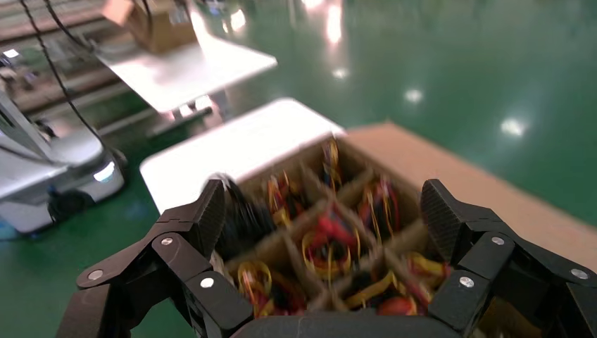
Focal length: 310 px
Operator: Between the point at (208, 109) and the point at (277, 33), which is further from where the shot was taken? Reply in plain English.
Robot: Of the point at (277, 33) and the point at (208, 109), the more distant from the viewpoint is the point at (277, 33).
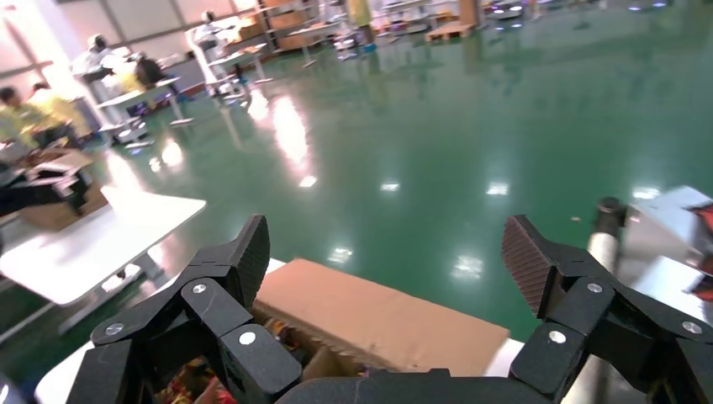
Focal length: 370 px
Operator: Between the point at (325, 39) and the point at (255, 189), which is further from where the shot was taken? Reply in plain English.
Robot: Of the point at (255, 189) and the point at (325, 39), the more distant from the viewpoint is the point at (325, 39).
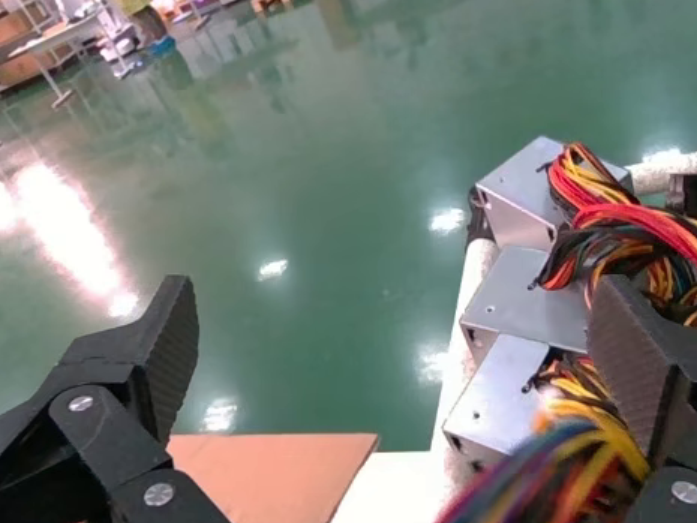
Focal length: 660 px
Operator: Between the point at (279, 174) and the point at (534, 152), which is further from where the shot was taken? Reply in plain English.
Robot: Of the point at (534, 152) and the point at (279, 174), the more distant from the viewpoint is the point at (279, 174).
